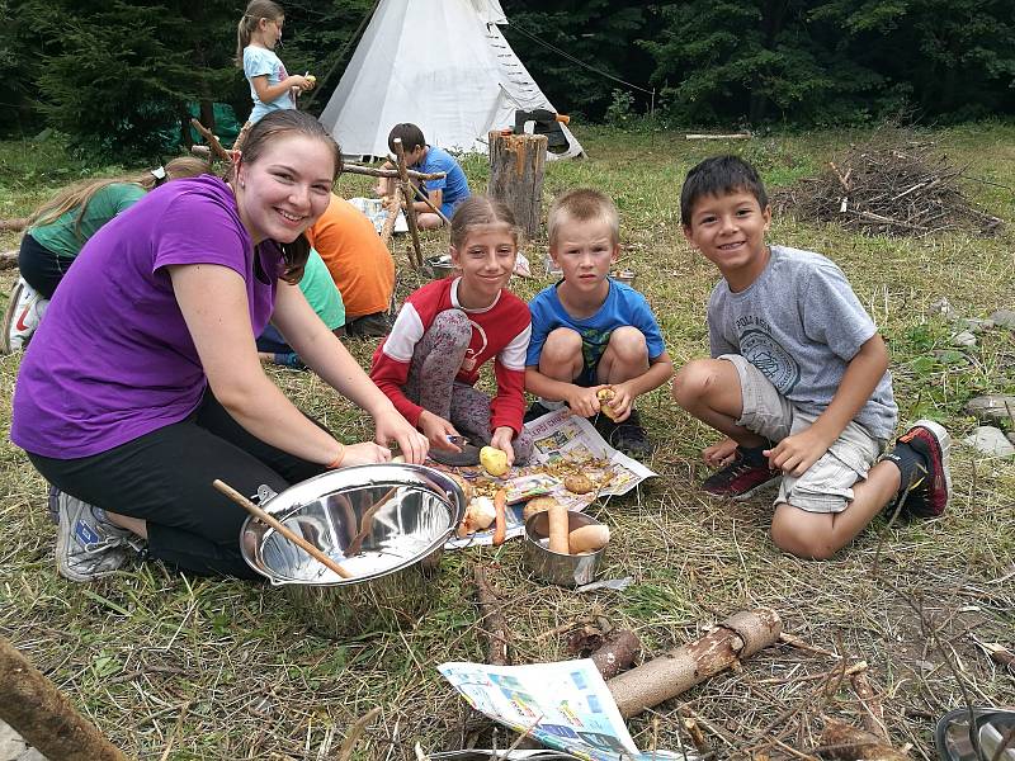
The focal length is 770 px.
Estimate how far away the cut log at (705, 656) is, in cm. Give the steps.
Endpoints: (616, 702), (779, 617)
True size ≈ 41.1 cm
Size in the image = √((779 - 616)² + (702 - 617)²) = 184 px
Distance from the camera = focal length × true size / size in the image = 770 × 41.1 / 184 = 172.0 cm
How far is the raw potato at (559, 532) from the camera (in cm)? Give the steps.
Endpoints: (558, 504), (559, 553)
True size ≈ 13.9 cm
Size in the image = √((559 - 558)² + (553 - 504)²) = 49 px
Distance from the camera = focal length × true size / size in the image = 770 × 13.9 / 49 = 218.4 cm
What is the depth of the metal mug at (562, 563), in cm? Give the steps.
Endpoints: (524, 549), (605, 549)
True size ≈ 22.2 cm
Size in the image = 605 - 524 = 81 px
Distance from the camera = focal length × true size / size in the image = 770 × 22.2 / 81 = 211.0 cm
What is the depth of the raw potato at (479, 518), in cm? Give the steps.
Endpoints: (477, 496), (477, 532)
True size ≈ 10.7 cm
Size in the image = 532 - 496 = 36 px
Distance from the camera = focal length × true size / size in the image = 770 × 10.7 / 36 = 228.9 cm
